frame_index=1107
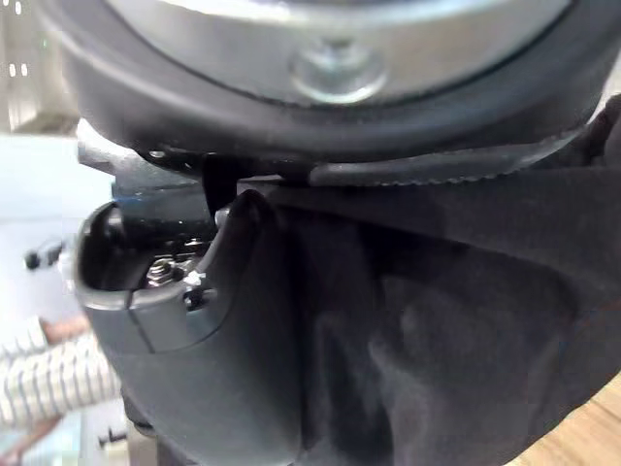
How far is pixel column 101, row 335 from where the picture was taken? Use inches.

2.2

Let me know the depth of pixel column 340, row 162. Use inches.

2.4

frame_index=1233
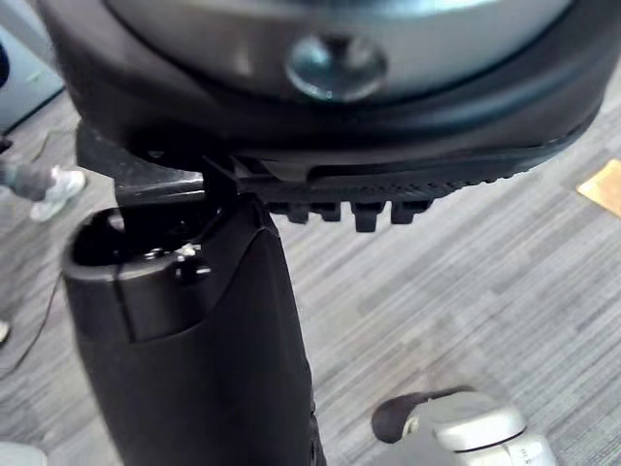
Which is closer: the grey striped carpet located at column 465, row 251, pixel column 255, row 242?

pixel column 255, row 242

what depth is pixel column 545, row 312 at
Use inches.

20.9

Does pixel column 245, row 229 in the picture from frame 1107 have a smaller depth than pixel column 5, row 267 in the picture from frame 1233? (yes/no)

yes

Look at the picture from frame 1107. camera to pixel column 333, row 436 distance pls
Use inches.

3.3

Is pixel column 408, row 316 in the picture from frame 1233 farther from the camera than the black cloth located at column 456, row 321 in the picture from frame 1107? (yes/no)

yes

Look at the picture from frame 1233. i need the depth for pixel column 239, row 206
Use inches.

2.6

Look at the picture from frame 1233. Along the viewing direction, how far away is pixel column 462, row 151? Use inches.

2.4

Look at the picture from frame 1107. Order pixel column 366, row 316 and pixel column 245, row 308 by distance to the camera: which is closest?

pixel column 245, row 308

